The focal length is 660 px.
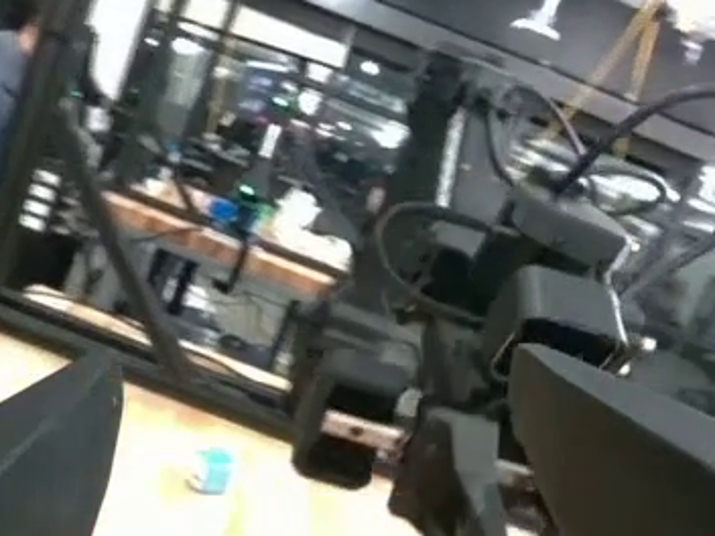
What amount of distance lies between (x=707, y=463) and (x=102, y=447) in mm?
75

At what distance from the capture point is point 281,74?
12.685ft

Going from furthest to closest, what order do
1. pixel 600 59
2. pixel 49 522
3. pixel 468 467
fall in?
pixel 600 59 → pixel 468 467 → pixel 49 522

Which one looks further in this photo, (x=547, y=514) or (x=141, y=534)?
(x=141, y=534)

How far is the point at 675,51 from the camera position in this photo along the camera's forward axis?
14.306ft

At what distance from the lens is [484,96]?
1.661 ft

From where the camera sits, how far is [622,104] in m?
4.37

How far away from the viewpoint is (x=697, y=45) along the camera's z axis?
4.37 meters

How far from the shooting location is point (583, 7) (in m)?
4.24

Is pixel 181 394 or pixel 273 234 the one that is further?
pixel 273 234

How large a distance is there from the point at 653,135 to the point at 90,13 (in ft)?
14.99

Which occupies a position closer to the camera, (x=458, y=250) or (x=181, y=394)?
(x=458, y=250)

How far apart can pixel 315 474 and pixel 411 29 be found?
4.12 m

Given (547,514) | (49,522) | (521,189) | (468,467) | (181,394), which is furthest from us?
(181,394)

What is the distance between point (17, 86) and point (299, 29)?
366.1cm

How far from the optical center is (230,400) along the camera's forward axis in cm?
66.6

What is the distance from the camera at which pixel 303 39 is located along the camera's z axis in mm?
4034

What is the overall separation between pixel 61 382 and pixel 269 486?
515 millimetres

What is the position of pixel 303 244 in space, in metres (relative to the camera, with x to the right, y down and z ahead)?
(-0.161, -0.068, 1.922)

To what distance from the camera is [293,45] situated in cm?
403.2

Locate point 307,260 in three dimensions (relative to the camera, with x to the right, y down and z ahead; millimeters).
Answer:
(-139, -20, 1791)

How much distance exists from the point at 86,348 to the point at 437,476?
473mm

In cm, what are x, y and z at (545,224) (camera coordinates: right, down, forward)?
(9.1, -2.2, 34.2)
